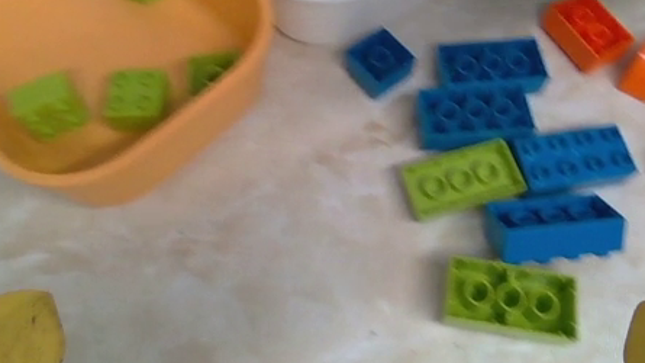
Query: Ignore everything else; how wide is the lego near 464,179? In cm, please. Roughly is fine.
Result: About 3 centimeters, judging by the image.
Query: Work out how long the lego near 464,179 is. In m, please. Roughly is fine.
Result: About 0.07 meters.
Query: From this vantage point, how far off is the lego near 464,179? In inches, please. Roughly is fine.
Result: Its depth is about 13 inches.
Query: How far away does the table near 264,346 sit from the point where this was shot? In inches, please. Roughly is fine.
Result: The table near 264,346 sits about 11 inches away.
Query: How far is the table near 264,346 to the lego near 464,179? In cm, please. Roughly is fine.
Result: ~14 centimeters
